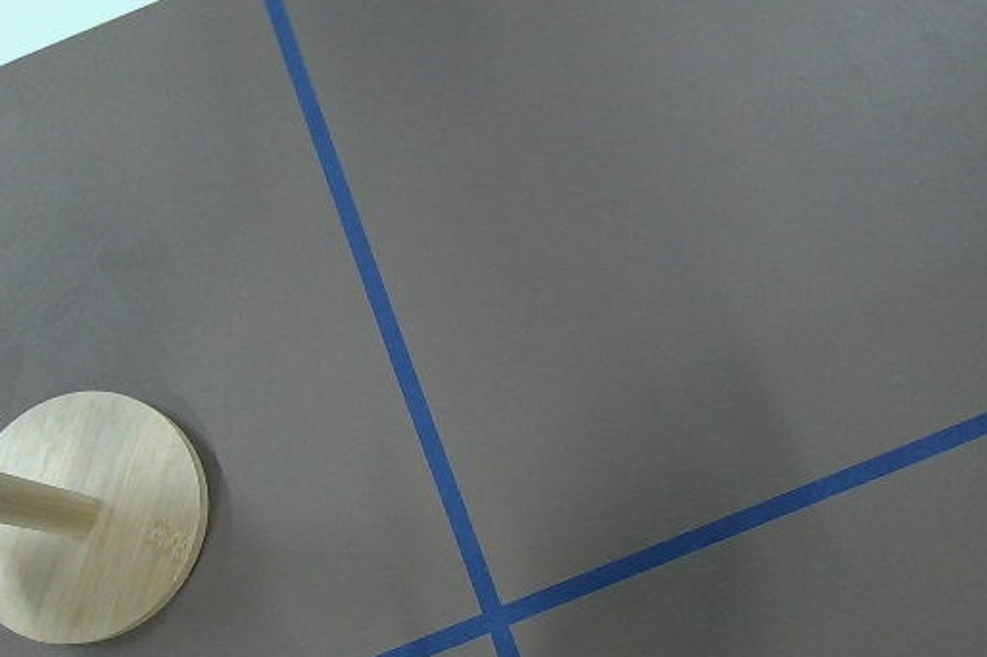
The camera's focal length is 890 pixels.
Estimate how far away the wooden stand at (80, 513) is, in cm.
46.9
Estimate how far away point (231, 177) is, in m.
0.489
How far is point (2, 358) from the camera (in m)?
0.479
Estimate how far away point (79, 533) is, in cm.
43.8
